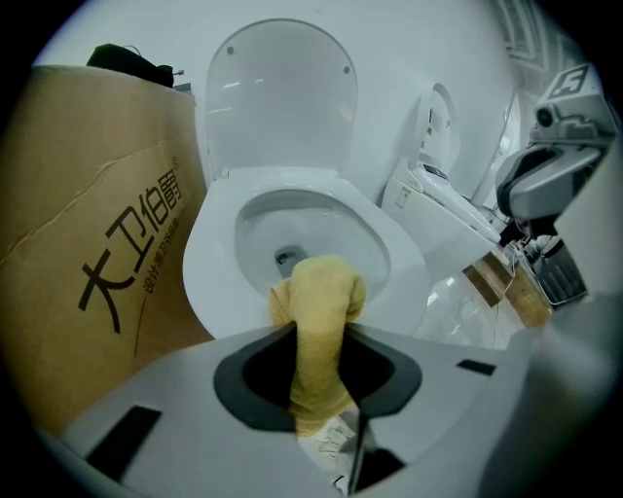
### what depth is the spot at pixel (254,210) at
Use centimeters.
33.1cm

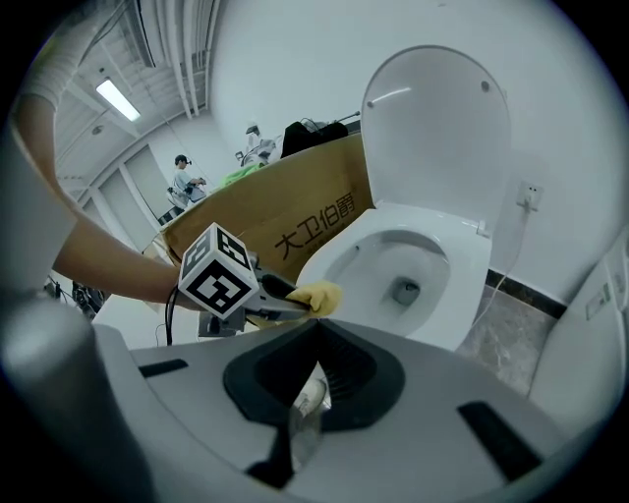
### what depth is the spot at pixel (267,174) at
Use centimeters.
34.8cm

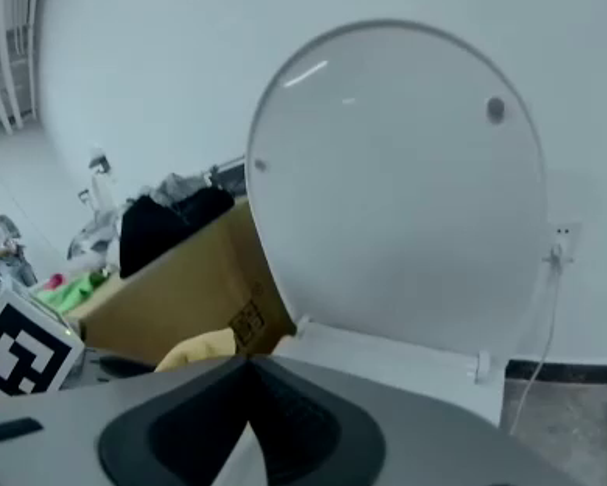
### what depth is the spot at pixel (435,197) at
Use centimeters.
22.6cm

